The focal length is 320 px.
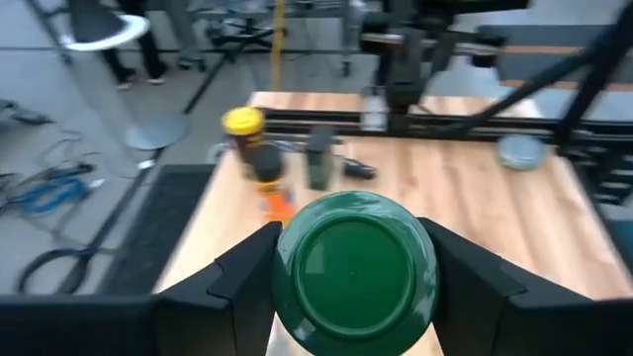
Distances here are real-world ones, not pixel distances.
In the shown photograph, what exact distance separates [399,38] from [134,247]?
2.609ft

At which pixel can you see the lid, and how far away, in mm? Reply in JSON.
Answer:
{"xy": [296, 296], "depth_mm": 79}

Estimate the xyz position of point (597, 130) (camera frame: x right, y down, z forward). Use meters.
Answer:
(0.668, -0.123, 0.759)

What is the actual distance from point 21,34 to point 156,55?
5.125 ft

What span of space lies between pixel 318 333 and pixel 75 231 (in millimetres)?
1930

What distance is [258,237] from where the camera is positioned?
0.090 metres

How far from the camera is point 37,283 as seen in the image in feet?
4.553

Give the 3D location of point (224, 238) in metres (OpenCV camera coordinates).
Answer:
(-0.130, 0.079, 0.439)

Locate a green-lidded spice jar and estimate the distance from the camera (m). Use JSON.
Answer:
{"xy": [353, 266], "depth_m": 0.079}

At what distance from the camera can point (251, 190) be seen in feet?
1.631

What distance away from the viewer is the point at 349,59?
256.3 centimetres

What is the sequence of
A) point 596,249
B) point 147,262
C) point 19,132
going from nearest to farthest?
point 596,249 < point 147,262 < point 19,132

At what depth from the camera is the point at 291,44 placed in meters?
2.768

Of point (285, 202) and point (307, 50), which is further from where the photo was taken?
point (307, 50)

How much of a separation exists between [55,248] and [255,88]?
1550 mm

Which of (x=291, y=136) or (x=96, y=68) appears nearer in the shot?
(x=291, y=136)

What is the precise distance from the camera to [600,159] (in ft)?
2.449

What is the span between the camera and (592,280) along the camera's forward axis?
0.521 meters

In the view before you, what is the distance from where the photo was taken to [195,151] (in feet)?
6.338
